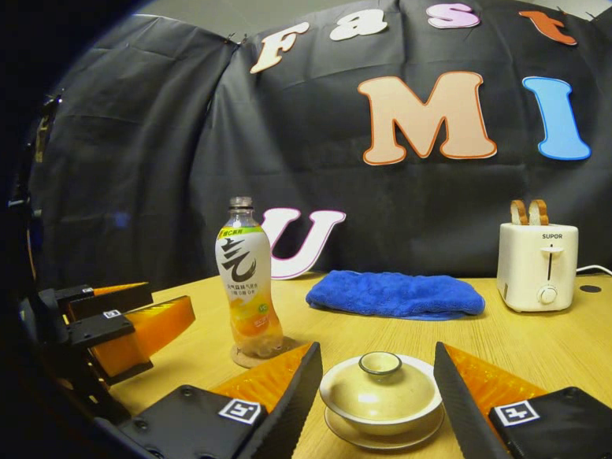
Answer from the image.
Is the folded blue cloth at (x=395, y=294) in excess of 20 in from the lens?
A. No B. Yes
A
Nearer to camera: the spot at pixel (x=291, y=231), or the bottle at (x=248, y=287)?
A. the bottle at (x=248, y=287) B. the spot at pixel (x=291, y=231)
A
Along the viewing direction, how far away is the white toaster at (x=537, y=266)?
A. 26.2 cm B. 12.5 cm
A
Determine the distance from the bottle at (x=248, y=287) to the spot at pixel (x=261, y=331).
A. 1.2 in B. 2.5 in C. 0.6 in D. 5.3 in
B
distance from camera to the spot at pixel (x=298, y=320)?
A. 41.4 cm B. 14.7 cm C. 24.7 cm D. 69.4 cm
A
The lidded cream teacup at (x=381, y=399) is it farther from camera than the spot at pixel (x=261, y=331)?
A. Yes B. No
B
